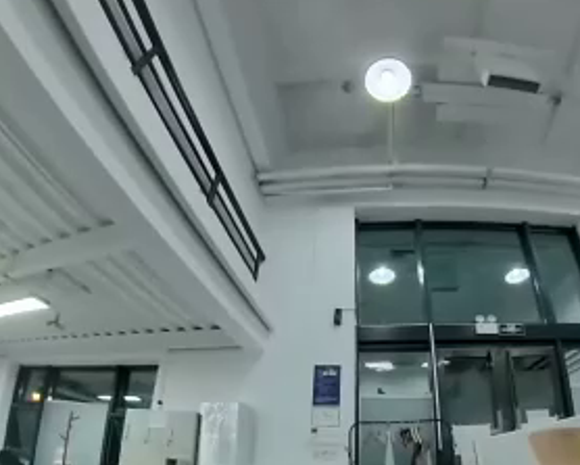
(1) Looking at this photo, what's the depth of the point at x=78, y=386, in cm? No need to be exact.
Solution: 409
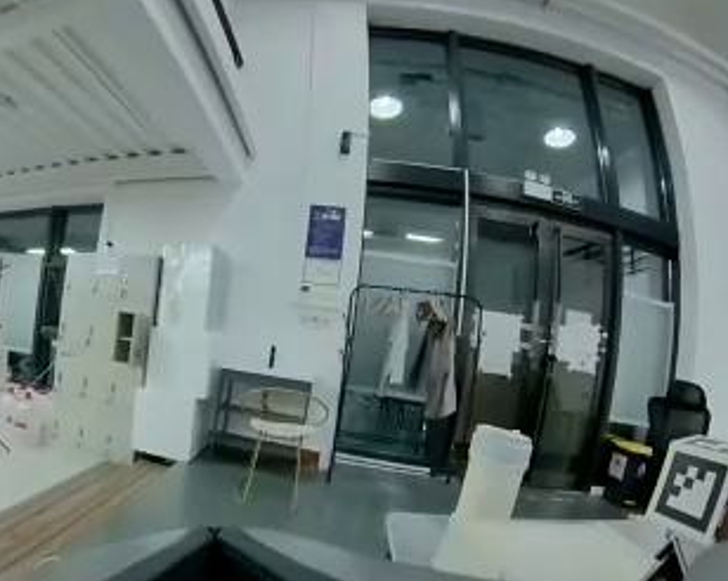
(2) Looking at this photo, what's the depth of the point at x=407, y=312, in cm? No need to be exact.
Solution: 284
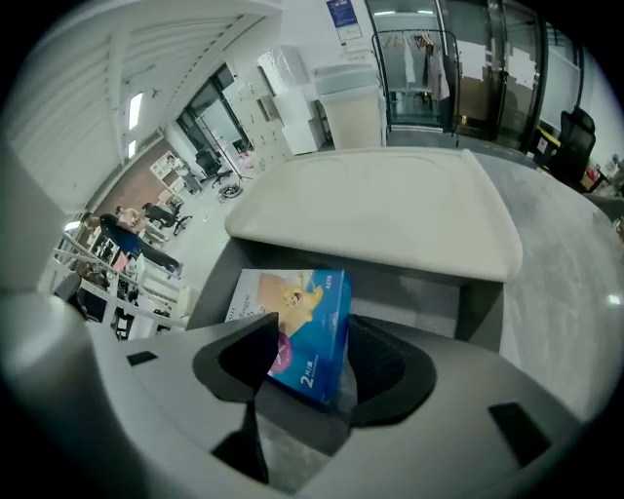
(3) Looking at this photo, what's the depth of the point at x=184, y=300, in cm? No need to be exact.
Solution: 114
